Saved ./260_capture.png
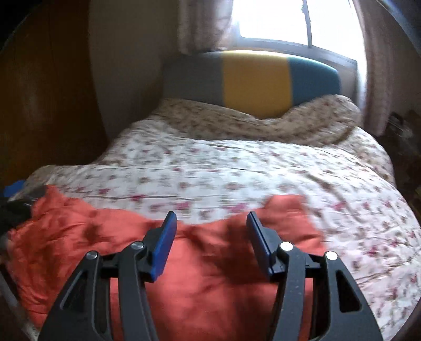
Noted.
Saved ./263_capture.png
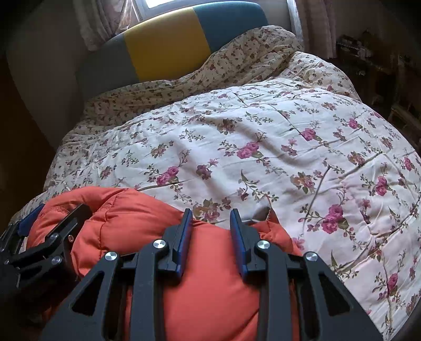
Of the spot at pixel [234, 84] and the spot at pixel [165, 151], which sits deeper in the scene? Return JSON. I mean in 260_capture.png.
{"estimate": "spot at pixel [234, 84]"}

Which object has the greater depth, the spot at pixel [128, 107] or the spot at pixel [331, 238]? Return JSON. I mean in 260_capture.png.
{"estimate": "spot at pixel [128, 107]"}

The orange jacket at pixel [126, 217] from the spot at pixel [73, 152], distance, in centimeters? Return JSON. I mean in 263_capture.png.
{"estimate_cm": 61.7}

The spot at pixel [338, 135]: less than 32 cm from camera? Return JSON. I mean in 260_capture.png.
{"estimate": false}

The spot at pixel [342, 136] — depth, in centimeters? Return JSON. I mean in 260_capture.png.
{"estimate_cm": 65.2}

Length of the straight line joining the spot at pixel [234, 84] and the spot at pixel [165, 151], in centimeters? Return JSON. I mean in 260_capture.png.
{"estimate_cm": 53.2}

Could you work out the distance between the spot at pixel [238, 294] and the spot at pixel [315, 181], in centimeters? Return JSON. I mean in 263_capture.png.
{"estimate_cm": 12.8}

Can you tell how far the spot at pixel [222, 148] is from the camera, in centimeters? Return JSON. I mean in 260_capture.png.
{"estimate_cm": 53.2}

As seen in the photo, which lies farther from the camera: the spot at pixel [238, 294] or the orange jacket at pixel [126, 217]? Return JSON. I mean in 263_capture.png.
{"estimate": "orange jacket at pixel [126, 217]"}

